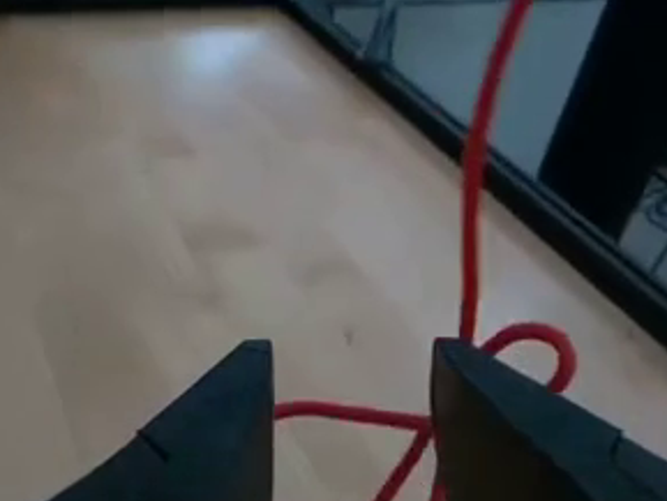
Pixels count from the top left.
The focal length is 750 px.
Seen from the camera, which is farther off, point (x=658, y=137) or point (x=312, y=220)?
Answer: Point (x=658, y=137).
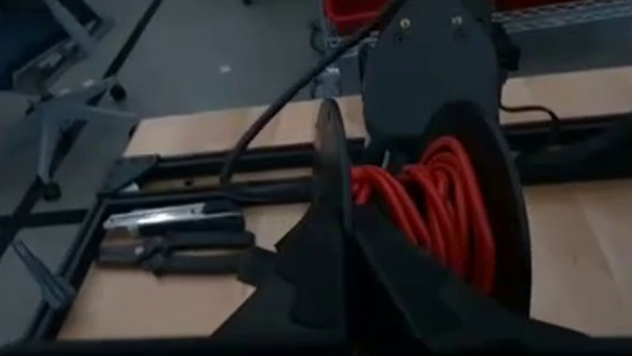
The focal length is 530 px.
Seen from the camera, which is farther off, point (x=9, y=130) or point (x=43, y=173)?
Answer: Point (x=9, y=130).
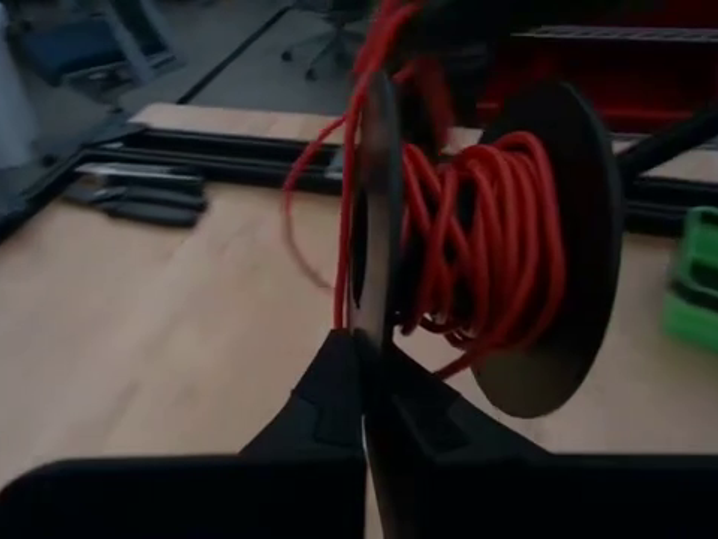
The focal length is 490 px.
Seen from the camera, which is farther off, point (x=304, y=99) or the dark spool near (x=591, y=247)?
Answer: Point (x=304, y=99).
